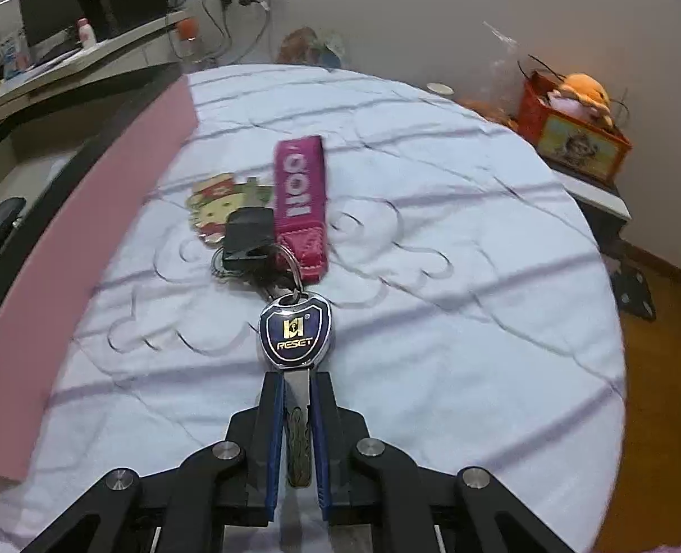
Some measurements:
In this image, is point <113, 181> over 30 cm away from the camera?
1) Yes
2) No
2)
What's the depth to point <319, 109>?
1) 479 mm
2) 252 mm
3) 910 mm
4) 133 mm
2)
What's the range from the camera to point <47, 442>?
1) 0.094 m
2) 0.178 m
1)
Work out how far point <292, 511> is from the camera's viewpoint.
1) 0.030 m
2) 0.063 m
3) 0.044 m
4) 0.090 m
4)
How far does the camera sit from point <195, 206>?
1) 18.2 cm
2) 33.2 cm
1)
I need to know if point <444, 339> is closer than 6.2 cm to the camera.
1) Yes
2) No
2)
